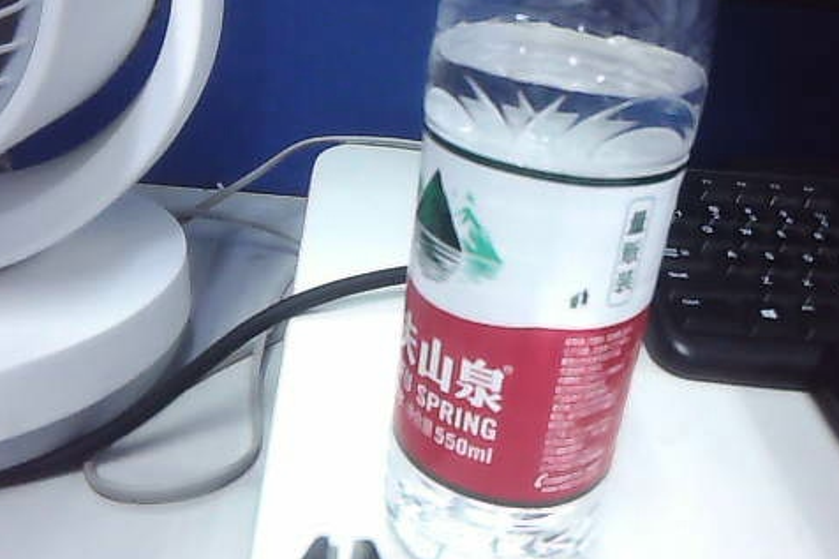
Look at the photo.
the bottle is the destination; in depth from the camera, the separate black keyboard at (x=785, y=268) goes closer
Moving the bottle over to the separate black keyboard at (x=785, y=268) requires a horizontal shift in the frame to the right.
